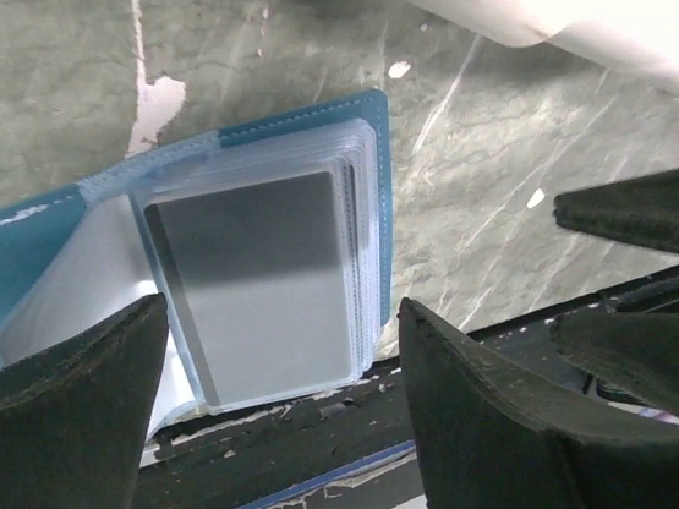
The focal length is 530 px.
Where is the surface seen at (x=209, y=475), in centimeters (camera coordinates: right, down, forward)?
(-5.8, 9.8, 23.2)

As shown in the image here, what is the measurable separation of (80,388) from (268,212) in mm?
76

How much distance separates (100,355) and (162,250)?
0.182 feet

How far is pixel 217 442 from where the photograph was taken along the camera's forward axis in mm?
224

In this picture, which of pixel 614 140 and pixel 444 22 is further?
pixel 614 140

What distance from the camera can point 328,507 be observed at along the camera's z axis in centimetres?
28.5

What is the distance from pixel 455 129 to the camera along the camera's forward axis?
20.3 cm

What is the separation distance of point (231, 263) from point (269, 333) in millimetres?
31

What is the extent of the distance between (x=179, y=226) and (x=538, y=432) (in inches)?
4.39

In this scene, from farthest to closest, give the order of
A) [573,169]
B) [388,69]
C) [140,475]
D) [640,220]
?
1. [573,169]
2. [140,475]
3. [388,69]
4. [640,220]

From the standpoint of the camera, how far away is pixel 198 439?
0.22 meters

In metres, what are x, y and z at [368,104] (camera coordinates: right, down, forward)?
(0.009, -0.050, 0.178)

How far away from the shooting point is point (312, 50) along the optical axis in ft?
0.52

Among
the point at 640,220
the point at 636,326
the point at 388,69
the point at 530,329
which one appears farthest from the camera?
the point at 530,329

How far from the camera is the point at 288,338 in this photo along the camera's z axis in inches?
7.07

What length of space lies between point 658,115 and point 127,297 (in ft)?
0.85

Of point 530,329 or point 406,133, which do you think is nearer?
point 406,133

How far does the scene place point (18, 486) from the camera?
70 millimetres

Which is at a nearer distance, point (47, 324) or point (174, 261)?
point (47, 324)

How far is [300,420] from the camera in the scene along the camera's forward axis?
0.24 metres

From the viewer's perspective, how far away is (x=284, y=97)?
162 millimetres

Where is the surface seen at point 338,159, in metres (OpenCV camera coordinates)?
(-0.001, -0.027, 0.148)

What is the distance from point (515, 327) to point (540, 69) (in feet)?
0.47
